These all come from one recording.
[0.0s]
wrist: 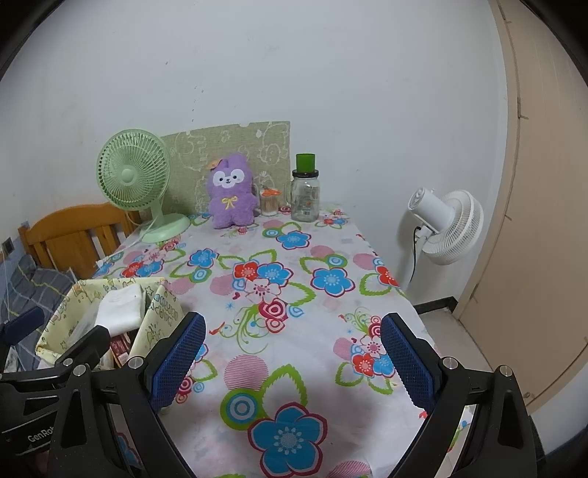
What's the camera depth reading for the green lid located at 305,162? The camera sees the green lid located at 305,162 at a depth of 56 centimetres.
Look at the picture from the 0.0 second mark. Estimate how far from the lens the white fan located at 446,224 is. The distance from the camera to the white fan located at 446,224 is 63 centimetres.
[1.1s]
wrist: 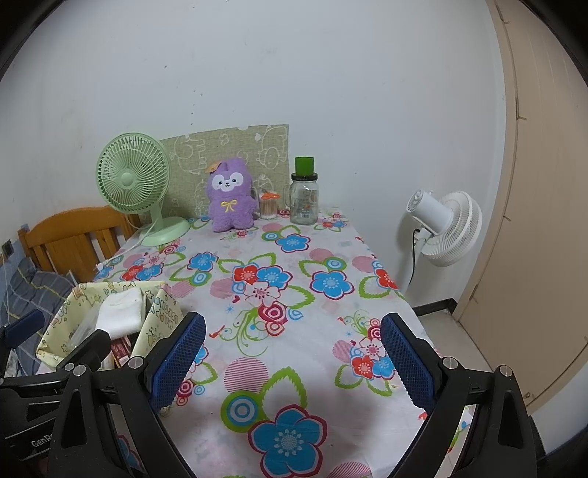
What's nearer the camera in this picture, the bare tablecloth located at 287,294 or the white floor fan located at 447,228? Comparing how far the bare tablecloth located at 287,294 and the white floor fan located at 447,228 are from the camera, the nearer is the bare tablecloth.
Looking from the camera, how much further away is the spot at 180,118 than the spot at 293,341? The depth of the spot at 180,118 exceeds that of the spot at 293,341 by 25 centimetres.
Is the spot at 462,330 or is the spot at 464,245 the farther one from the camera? Measured from the camera, the farther of the spot at 462,330 and the spot at 464,245 is the spot at 462,330.
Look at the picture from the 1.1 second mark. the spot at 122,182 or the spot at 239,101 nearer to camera Comparing the spot at 122,182 and the spot at 239,101, the smaller distance from the camera belongs to the spot at 122,182.
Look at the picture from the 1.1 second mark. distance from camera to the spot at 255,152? From the lens, the spot at 255,152 is about 65 centimetres away.
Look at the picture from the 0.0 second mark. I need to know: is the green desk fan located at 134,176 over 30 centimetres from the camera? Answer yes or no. yes
